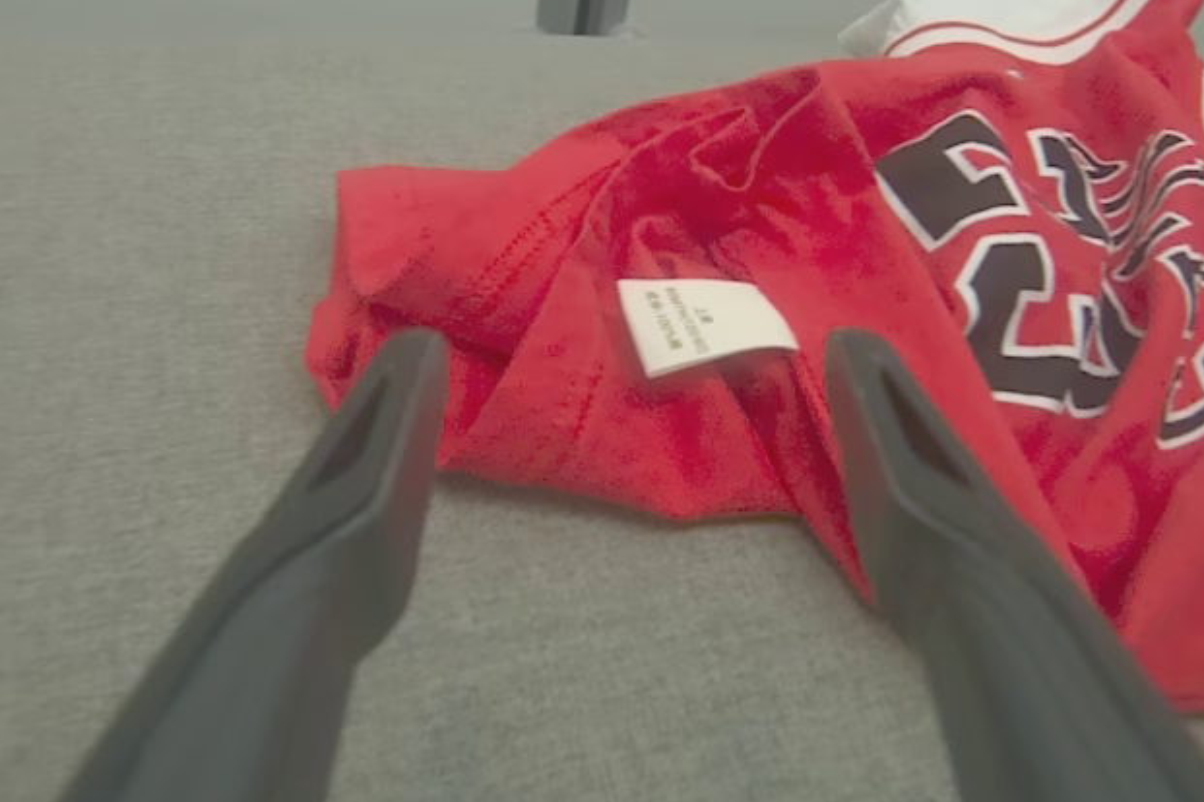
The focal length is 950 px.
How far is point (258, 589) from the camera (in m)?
0.070
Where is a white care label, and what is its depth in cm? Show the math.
Location: (698, 322)
Edge pixels: (630, 330), (769, 302)
Apparent span = sqrt((769 - 630)^2 + (330 - 302)^2) = 142 px
Actual span ≈ 2.9 cm
Distance = focal length * actual span / apparent span = 950 * 2.9 / 142 = 19.4 cm
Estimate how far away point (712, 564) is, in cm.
17.6
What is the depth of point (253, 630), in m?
0.068
